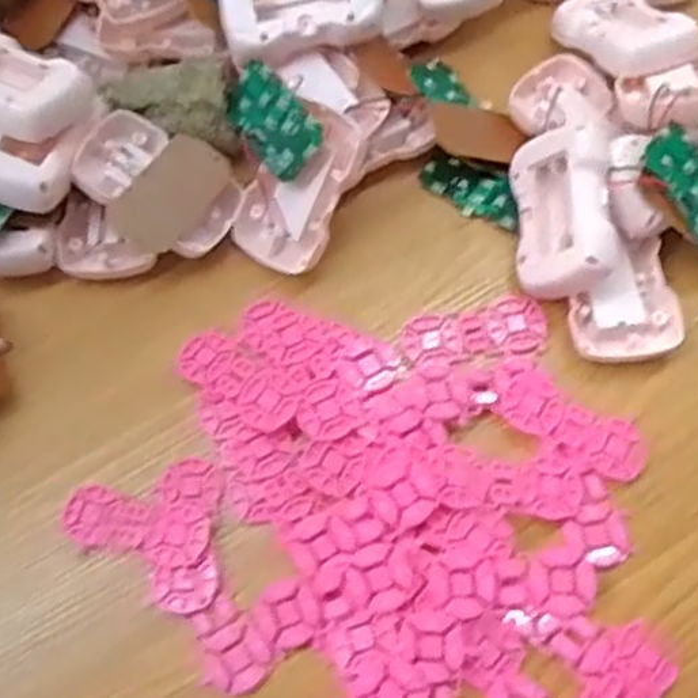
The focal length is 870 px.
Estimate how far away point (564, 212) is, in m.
0.44
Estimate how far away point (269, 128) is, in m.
0.46
